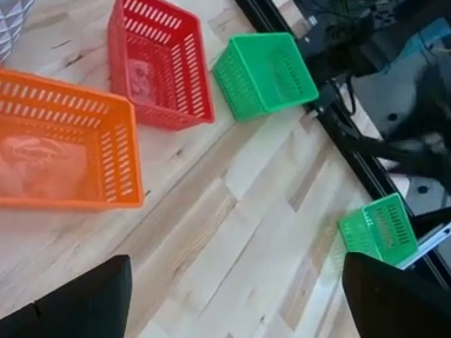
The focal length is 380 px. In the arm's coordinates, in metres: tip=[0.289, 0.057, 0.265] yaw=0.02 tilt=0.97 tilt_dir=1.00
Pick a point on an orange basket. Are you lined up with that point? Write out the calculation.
Orange basket: at (46, 144)
Where the gripper would land if it went straight down: (3, 334)
Error right in the picture ≈ 0.006 m
Error up in the picture ≈ 0.178 m
Picture right, in the arm's axes = (cos(yaw), sin(yaw)) = (cos(0.02), sin(0.02)) = (1.000, 0.020)
Picture up, in the arm's axes = (-sin(yaw), cos(yaw)) = (-0.020, 1.000)
Move = error right × picture right + error up × picture up = 0.006 × (1.000, 0.020) + 0.178 × (-0.020, 1.000) = (0.002, 0.178) m
New position = tip + move = (0.289, 0.057) + (0.002, 0.178) = (0.291, 0.235) m
Length of the move = √(0.002² + 0.178²) = 0.178 m
Lined up (within 0.02 m)? 0.178 ≥ 0.02, so no
